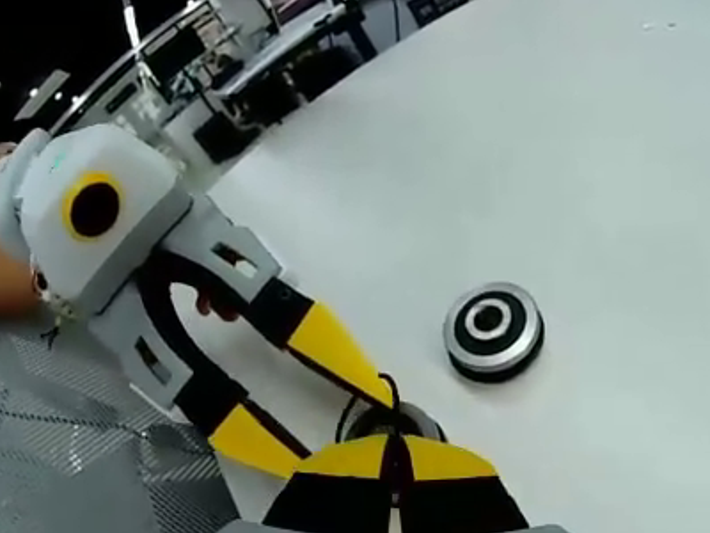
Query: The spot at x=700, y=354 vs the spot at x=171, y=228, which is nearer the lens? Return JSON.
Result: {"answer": "spot at x=700, y=354"}
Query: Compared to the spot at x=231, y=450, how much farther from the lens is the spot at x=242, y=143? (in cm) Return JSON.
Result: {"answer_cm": 321.3}
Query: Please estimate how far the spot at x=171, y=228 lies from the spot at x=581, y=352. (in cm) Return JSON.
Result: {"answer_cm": 19.0}
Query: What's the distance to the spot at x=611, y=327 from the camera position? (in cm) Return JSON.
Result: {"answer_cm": 13.2}
